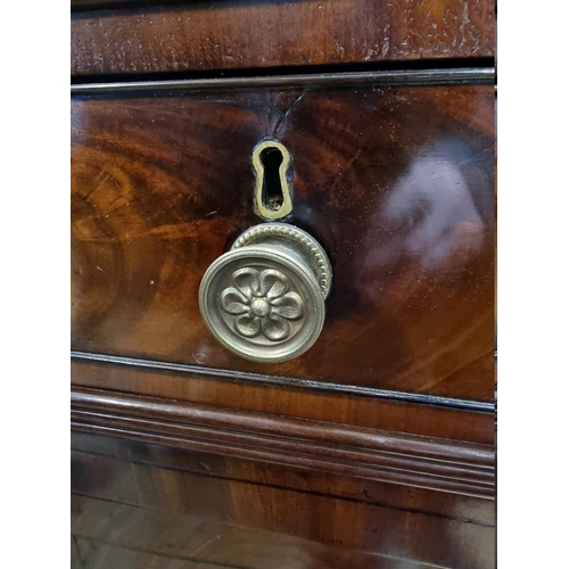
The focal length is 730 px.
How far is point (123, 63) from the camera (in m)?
0.226
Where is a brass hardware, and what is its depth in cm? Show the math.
Location: (267, 294)
Opposite edges: (236, 353), (301, 230)
Size in pixels = √((301 - 236)² + (353 - 230)²) = 139 px
True size ≈ 4.1 cm
Distance = focal length × true size / size in pixels = 730 × 4.1 / 139 = 21.5 cm
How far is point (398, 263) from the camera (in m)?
0.221
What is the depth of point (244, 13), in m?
0.215
